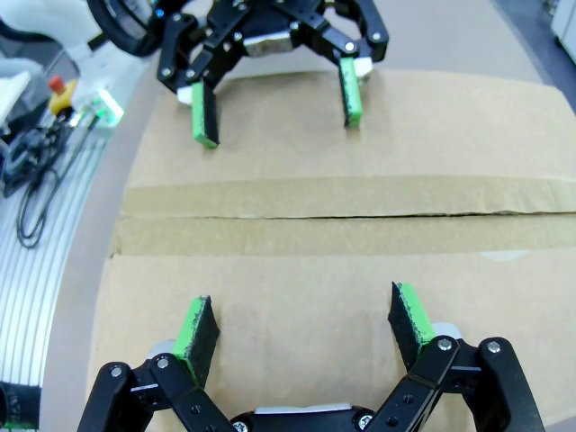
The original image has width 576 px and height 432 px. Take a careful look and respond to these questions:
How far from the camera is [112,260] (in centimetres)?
18.2

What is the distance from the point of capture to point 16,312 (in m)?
0.434

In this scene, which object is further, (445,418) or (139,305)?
(139,305)

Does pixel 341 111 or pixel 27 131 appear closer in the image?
pixel 341 111

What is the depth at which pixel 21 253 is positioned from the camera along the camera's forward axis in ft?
1.598

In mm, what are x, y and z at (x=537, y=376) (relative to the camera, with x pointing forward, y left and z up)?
(118, -127, -79)

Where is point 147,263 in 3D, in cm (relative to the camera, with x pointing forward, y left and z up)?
(17.8, 8.2, -2.4)

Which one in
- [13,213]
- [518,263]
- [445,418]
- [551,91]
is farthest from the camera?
[13,213]

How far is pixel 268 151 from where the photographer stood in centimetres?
20.3

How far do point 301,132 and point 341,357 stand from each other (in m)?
0.137

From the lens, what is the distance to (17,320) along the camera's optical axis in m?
0.427

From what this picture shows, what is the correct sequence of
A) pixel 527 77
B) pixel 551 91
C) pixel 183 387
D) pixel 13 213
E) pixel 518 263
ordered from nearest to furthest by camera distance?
pixel 183 387 < pixel 518 263 < pixel 551 91 < pixel 527 77 < pixel 13 213

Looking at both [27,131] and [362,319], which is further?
[27,131]

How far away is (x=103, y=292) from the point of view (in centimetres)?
17.3

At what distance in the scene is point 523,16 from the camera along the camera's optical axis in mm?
1661

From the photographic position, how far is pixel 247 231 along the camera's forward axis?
0.180 m

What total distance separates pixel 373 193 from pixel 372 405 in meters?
0.112

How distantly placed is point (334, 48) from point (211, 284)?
0.156 metres

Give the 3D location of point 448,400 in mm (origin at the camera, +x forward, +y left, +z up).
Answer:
(122, -73, -82)

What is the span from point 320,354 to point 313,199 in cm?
8.4

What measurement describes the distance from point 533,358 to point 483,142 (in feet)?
0.449

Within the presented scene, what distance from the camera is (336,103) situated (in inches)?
8.47

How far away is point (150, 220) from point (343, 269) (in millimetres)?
119
